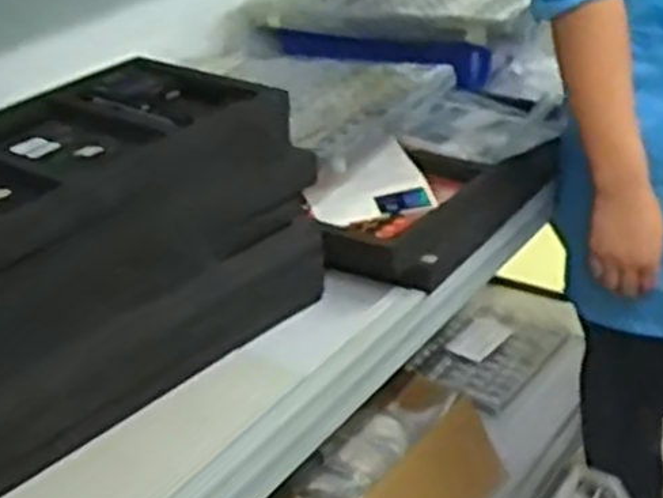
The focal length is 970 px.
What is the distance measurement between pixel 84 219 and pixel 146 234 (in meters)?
0.059

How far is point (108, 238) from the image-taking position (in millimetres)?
773

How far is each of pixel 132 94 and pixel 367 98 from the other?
335 mm

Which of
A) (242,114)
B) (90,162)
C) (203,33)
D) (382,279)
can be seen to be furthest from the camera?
(203,33)

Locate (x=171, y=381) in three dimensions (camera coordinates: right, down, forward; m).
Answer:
(-0.146, 0.121, 0.885)

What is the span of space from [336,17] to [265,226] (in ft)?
1.940

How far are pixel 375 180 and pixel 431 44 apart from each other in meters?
0.393

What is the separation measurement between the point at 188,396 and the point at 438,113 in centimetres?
55.0

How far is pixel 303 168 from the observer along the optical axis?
3.159ft

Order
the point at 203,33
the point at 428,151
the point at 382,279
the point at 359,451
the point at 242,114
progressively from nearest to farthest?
the point at 242,114 < the point at 382,279 < the point at 428,151 < the point at 359,451 < the point at 203,33

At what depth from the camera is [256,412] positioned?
0.856m

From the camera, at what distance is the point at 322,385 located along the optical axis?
2.954 feet

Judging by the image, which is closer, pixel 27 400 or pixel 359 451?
pixel 27 400

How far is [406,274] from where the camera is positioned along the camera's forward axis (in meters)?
0.975

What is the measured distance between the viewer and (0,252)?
0.713 meters

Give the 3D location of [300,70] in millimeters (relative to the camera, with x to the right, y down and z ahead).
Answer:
(-42, -244, 1348)

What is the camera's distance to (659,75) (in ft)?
3.416

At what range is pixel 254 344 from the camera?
3.144ft

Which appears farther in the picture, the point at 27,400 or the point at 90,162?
the point at 90,162

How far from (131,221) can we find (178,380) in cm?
17.6

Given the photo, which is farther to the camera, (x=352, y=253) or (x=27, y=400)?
(x=352, y=253)

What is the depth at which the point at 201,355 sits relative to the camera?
2.931 feet

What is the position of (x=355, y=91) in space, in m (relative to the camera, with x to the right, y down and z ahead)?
(0.029, -0.193, 1.216)
